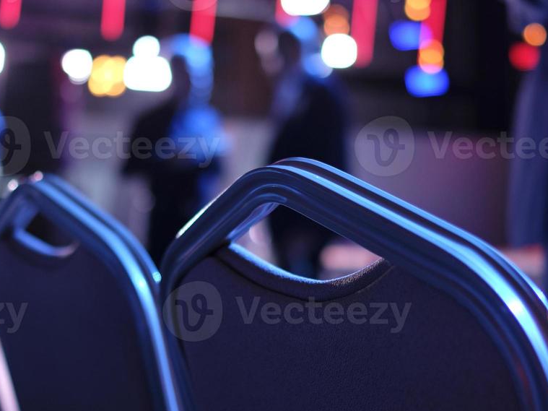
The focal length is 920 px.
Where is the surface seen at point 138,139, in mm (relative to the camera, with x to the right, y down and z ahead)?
(-538, -264, 3649)

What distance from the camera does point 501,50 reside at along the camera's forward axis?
33.0 feet

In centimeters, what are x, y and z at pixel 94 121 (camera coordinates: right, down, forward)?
(-139, -65, 715)

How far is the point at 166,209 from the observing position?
356cm

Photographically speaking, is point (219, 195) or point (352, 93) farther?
point (352, 93)

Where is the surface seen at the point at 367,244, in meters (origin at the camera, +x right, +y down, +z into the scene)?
(0.05, 0.02, 0.48)

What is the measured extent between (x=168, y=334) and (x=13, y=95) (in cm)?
435

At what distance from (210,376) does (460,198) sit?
7702mm

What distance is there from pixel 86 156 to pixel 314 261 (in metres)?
3.90

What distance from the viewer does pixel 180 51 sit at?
3.65 metres

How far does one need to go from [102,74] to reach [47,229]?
11.2ft

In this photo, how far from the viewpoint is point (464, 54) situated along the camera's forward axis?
10.1 meters

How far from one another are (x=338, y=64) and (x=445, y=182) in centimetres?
188

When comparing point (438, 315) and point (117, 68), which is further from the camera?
point (117, 68)

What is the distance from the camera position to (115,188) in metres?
7.04

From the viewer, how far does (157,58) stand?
7.83m

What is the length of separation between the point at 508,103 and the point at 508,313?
9.95m

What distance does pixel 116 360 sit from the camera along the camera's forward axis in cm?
75

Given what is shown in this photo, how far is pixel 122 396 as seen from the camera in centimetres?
76

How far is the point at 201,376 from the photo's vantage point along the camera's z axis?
67 cm

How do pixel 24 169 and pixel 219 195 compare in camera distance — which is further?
pixel 24 169

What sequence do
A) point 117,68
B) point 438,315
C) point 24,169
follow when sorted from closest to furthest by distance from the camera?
1. point 438,315
2. point 24,169
3. point 117,68

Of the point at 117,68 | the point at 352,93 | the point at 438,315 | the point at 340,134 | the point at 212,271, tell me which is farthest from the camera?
the point at 352,93
